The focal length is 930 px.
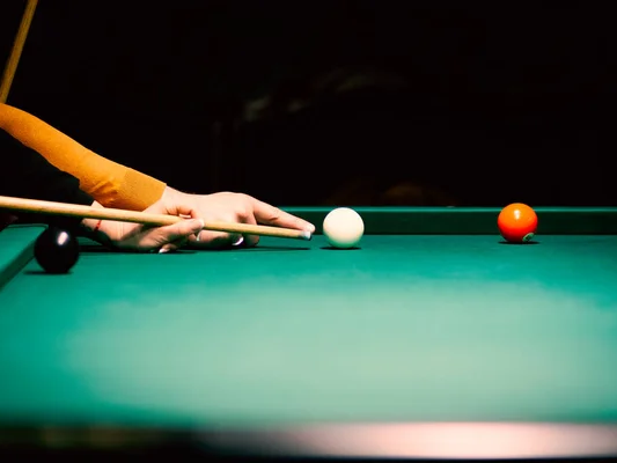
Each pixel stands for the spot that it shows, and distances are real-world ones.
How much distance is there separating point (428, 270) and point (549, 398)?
1.56 meters

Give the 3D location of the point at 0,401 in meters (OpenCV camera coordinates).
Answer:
(-0.37, 0.21, 1.13)

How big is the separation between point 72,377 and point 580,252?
237 centimetres

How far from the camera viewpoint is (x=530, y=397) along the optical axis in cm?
119

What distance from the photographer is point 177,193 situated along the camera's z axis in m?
3.38

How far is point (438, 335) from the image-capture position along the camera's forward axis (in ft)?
5.48

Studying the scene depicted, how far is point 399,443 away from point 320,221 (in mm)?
3079

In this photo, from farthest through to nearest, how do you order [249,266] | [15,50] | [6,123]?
[15,50] → [6,123] → [249,266]

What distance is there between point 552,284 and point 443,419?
1431 mm

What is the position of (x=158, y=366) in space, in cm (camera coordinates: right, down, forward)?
(-22, 20, 137)

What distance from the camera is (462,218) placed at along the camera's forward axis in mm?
4085

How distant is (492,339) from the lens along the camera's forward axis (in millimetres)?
1626

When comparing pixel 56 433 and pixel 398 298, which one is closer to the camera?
pixel 56 433

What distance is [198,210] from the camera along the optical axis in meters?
3.32

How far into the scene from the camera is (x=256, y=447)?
1.01m

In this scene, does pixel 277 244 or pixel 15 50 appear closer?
pixel 277 244

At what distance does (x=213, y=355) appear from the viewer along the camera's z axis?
1.47m

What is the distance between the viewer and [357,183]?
213 inches

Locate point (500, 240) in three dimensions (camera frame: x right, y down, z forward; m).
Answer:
(0.79, 0.04, 3.83)

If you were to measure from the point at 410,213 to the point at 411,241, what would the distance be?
35cm

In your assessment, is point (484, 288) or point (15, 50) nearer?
point (484, 288)

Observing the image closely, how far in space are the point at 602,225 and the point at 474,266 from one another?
57.7 inches

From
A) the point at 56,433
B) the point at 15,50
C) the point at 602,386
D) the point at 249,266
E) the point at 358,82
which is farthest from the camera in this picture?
the point at 358,82
